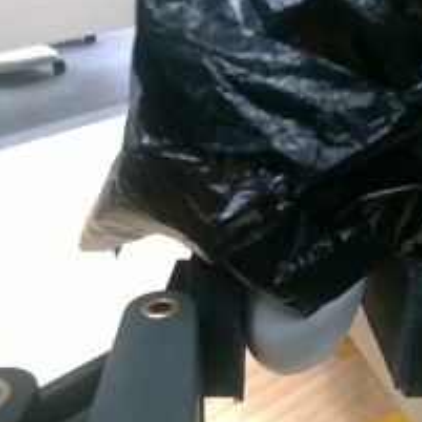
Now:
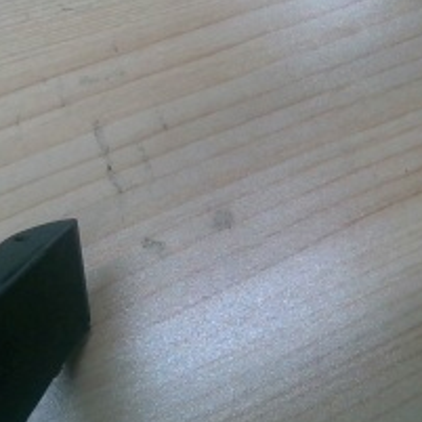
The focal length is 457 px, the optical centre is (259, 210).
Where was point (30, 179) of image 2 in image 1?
out of view
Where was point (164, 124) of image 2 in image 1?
out of view
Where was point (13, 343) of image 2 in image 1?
on the gripper
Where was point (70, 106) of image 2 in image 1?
out of view
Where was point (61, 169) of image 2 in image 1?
out of view
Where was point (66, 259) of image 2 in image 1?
on the gripper
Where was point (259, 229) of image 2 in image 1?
out of view
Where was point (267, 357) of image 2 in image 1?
out of view
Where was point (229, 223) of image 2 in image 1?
out of view
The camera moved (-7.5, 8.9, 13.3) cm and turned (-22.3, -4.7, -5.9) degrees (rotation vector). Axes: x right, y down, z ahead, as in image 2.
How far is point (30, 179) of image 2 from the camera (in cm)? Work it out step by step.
In image 1: out of view, so can't triangulate
Depth ≈ 11.4 cm
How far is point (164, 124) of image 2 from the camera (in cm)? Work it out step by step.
In image 1: out of view, so can't triangulate
Depth ≈ 12.1 cm
